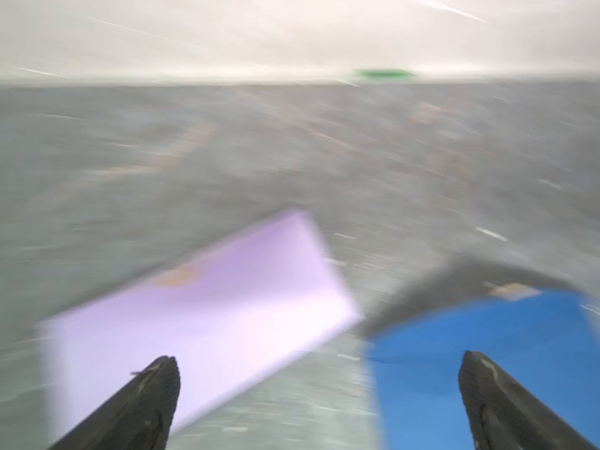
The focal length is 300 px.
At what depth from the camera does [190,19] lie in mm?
331

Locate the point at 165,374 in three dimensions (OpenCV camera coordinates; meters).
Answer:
(-0.040, 0.042, 0.096)

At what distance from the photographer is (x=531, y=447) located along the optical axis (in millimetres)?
65

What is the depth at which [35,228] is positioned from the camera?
11.19 inches

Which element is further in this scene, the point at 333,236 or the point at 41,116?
the point at 41,116

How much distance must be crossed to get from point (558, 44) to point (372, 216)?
38.3 centimetres

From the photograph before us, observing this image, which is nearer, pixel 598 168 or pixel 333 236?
pixel 333 236

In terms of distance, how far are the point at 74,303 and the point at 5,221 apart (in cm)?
10.7

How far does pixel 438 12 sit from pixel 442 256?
0.279 metres

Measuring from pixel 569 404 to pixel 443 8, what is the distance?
39.7 centimetres

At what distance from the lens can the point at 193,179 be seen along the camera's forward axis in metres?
0.309

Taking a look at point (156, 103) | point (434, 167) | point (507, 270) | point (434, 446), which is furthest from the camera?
point (156, 103)

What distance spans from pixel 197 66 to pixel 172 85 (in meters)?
0.040

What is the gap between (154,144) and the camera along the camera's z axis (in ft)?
1.067

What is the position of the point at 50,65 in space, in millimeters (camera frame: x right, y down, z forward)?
(-285, -172, 351)

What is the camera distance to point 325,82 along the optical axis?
1.219 feet

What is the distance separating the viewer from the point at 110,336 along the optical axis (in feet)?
0.815

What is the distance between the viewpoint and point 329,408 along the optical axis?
230 mm

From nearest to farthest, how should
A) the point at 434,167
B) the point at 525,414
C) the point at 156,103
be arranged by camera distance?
the point at 525,414, the point at 434,167, the point at 156,103

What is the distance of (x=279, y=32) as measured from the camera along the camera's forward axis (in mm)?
349

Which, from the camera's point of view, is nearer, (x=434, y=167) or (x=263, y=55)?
(x=434, y=167)

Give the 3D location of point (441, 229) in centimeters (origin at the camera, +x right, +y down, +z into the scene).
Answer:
(14.5, 0.3, 29.1)

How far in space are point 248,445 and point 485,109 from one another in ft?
1.387
